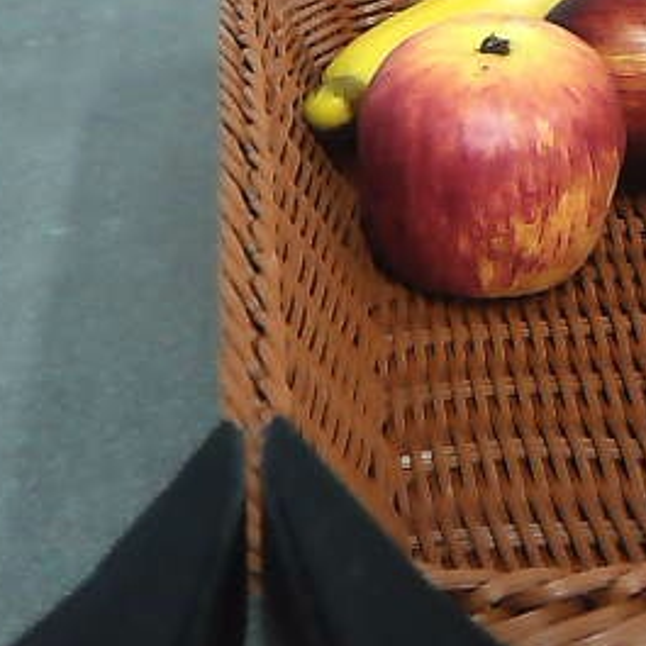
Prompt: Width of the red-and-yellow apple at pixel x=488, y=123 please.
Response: about 6.5 centimetres

